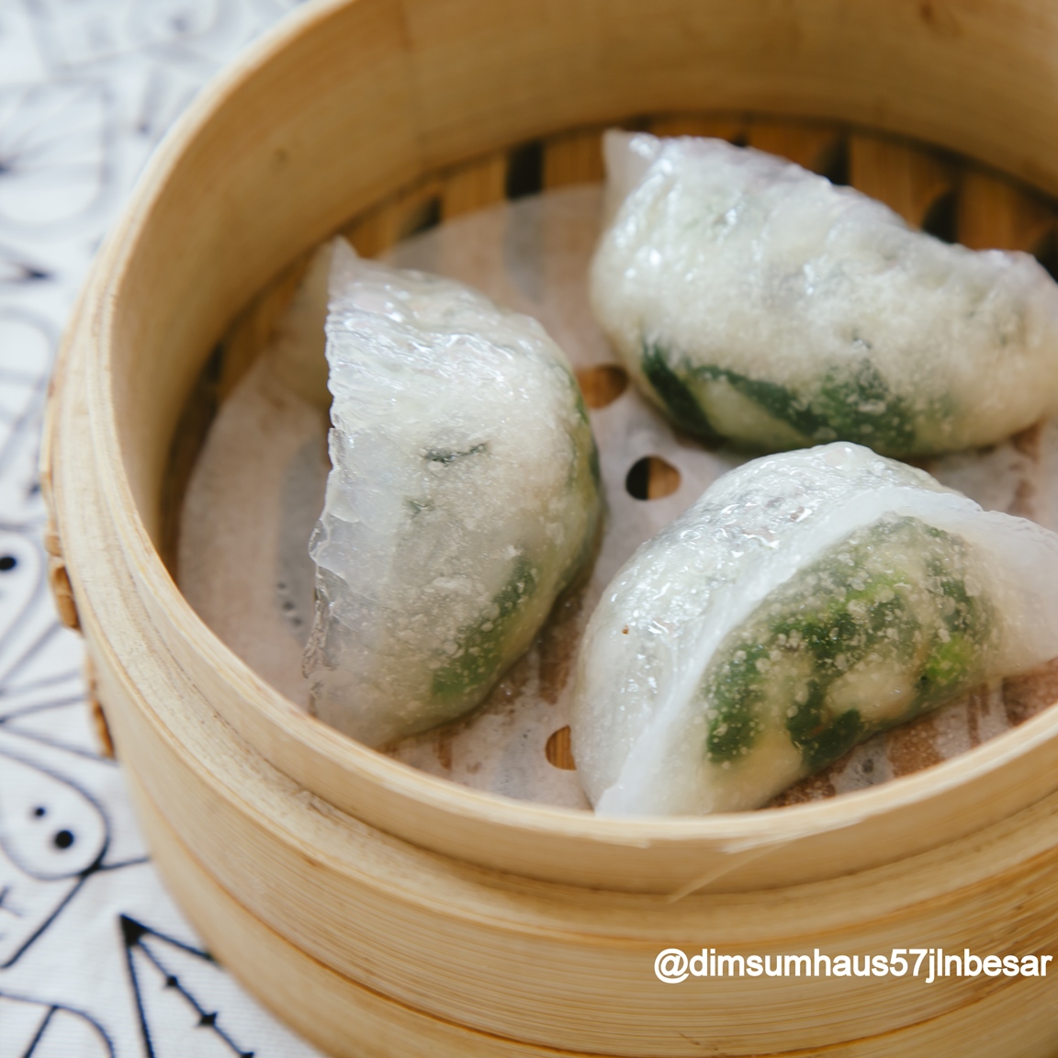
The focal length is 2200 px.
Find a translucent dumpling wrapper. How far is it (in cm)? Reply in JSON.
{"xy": [804, 628], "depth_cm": 25.6}
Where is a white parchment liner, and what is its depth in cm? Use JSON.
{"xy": [527, 700], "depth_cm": 27.5}
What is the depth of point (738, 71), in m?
0.329
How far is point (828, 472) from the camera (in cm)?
27.0
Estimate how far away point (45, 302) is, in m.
0.357
